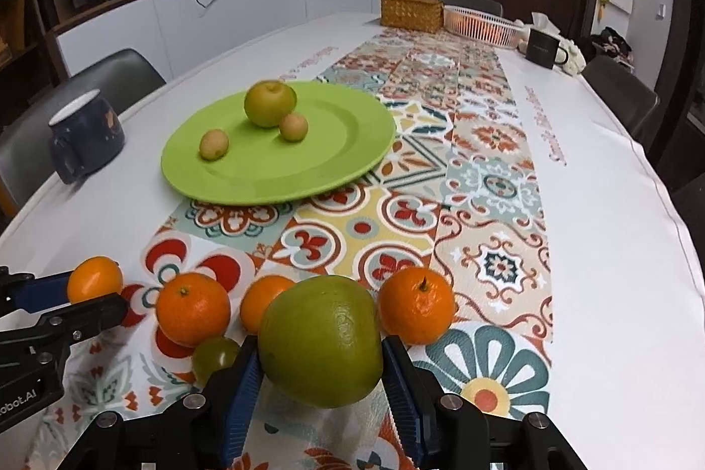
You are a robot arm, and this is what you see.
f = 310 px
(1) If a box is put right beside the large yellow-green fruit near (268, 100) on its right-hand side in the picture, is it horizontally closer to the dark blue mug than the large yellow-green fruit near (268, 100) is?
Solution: no
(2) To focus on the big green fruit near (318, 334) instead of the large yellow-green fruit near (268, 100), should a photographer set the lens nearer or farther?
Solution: nearer
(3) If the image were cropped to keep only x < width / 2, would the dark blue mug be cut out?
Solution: no
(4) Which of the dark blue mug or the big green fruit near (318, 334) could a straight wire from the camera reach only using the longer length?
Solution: the dark blue mug
